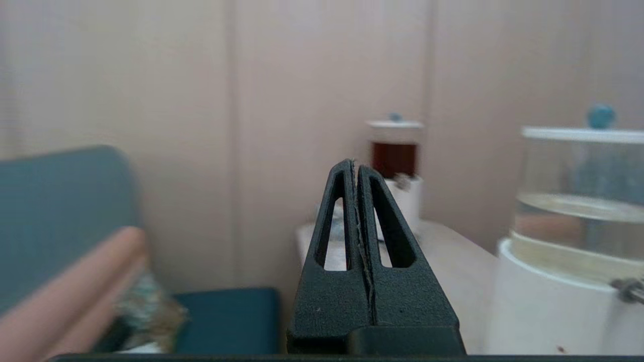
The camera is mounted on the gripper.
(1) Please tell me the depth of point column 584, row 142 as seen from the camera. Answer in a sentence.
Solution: In this image, the depth of point column 584, row 142 is roughly 0.42 m.
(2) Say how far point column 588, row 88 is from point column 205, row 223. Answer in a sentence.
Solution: As the crow flies, point column 588, row 88 to point column 205, row 223 is 1.81 m.
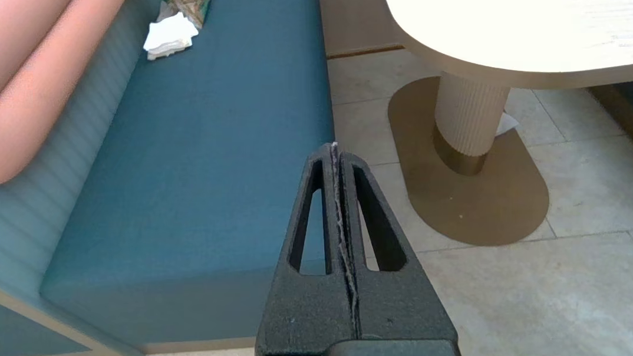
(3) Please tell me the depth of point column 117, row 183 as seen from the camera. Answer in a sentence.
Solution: In this image, the depth of point column 117, row 183 is roughly 0.71 m.
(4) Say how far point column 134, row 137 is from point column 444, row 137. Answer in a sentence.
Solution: As the crow flies, point column 134, row 137 to point column 444, row 137 is 0.86 m.
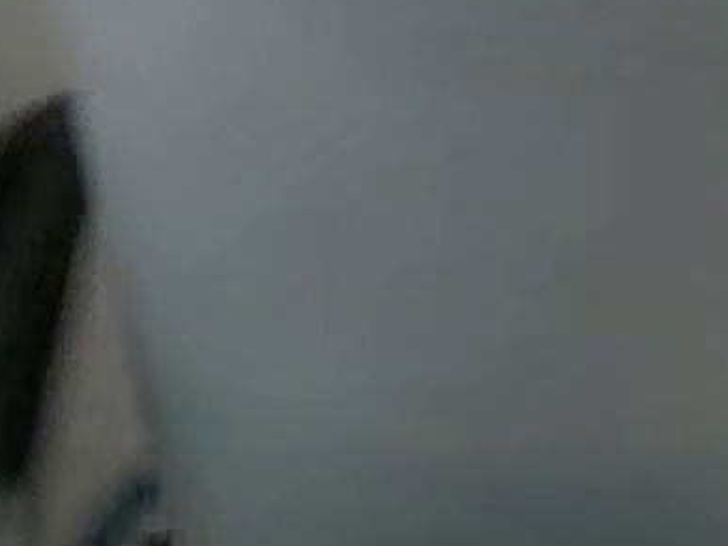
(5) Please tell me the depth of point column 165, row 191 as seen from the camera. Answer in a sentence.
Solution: In this image, the depth of point column 165, row 191 is roughly 0.07 m.
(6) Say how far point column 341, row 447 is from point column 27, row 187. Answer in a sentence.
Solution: As the crow flies, point column 341, row 447 to point column 27, row 187 is 0.04 m.
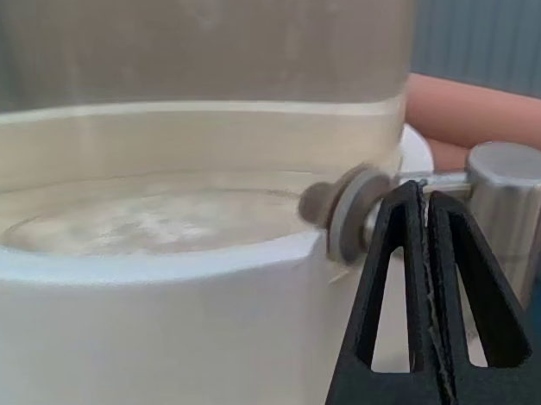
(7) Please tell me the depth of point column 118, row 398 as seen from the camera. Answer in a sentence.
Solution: In this image, the depth of point column 118, row 398 is roughly 0.16 m.
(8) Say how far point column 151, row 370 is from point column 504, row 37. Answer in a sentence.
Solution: As the crow flies, point column 151, row 370 to point column 504, row 37 is 0.99 m.
